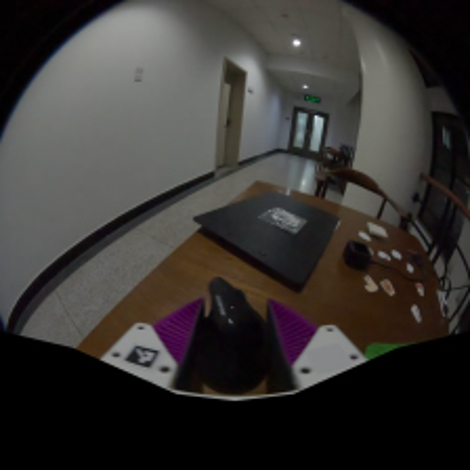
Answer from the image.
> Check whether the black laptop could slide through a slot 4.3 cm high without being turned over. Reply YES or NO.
YES
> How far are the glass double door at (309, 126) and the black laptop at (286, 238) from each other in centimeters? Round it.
Roughly 657 cm
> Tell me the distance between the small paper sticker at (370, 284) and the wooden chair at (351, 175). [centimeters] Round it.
Roughly 105 cm
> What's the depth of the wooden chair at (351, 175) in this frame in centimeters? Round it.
Roughly 101 cm
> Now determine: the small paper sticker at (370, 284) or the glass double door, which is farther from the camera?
The glass double door
